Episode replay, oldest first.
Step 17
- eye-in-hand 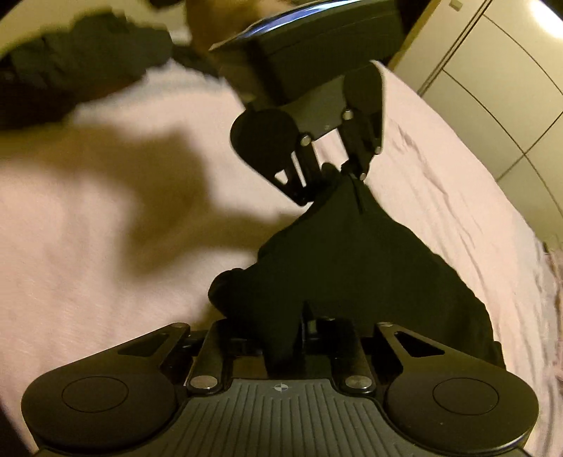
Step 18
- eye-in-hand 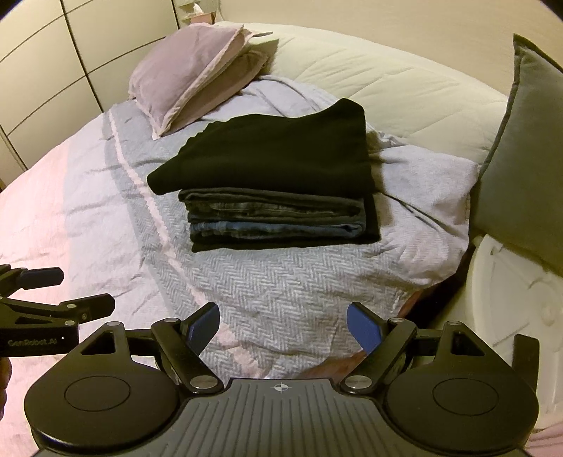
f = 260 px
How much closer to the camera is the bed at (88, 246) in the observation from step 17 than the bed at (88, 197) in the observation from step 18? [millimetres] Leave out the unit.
510
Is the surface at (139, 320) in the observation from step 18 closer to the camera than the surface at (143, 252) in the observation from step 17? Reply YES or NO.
NO
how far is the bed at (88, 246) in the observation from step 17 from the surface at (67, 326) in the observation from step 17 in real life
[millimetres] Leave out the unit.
79
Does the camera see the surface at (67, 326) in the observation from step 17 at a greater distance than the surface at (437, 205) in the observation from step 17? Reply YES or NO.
NO
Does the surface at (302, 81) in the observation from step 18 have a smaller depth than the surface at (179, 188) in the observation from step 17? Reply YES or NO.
NO
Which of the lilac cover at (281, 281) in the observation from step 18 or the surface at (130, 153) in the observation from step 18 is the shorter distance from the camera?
lilac cover at (281, 281) in the observation from step 18
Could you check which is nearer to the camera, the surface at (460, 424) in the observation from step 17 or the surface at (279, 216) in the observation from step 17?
surface at (460, 424) in the observation from step 17
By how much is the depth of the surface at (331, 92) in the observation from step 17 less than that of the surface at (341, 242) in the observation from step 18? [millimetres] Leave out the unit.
283
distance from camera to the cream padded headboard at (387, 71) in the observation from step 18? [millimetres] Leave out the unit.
505
